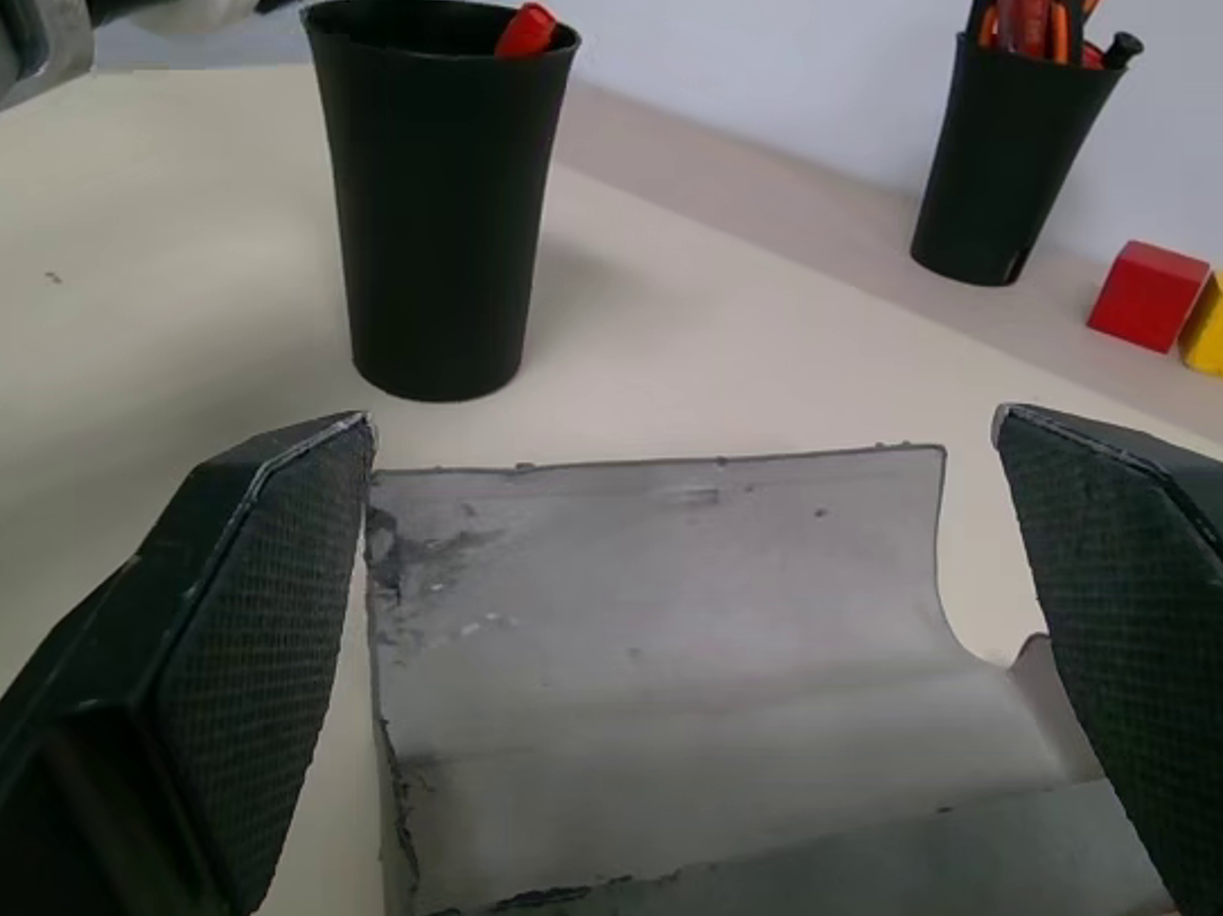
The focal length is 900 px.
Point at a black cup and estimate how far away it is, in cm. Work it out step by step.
Location: (971, 213)
Endpoints: (988, 285), (1039, 63)
Size in pixels = sqrt((1039 - 988)^2 + (285 - 63)^2) = 228 px
Actual size ≈ 11.5 cm
Depth = focal length * actual size / size in pixels = 900 * 11.5 / 228 = 45.4 cm
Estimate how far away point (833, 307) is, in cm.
42.1
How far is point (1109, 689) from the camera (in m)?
0.079
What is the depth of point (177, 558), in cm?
6.4
